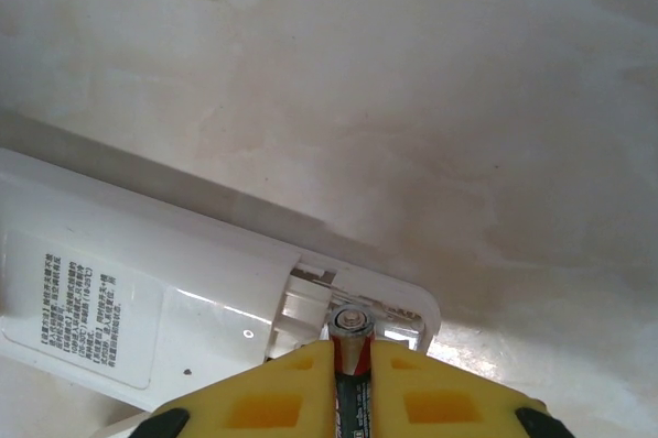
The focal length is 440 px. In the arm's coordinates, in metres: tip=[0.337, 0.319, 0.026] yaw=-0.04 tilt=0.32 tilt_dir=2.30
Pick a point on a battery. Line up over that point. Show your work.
Battery: pixel (352, 398)
Spot straight below the gripper: (368, 325)
Offset right in the image ≈ 0.000 m
Offset up in the image ≈ -0.006 m
Image right, in the arm's axes = (cos(yaw), sin(yaw)) = (cos(-0.04), sin(-0.04)) = (0.999, -0.040)
Image up, in the arm's axes = (-sin(yaw), cos(yaw)) = (0.040, 0.999)
Move = offset right · image right + offset up · image up = 0.000 · (0.999, -0.040) + (-0.006) · (0.040, 0.999) = (0.000, -0.006) m
New position = tip + move = (0.337, 0.319) + (0.000, -0.006) = (0.337, 0.313) m
Length of the move = √(0.000² + (-0.006)²) = 0.006 m
Lined up already (within 0.02 m)? 0.006 < 0.02, so yes
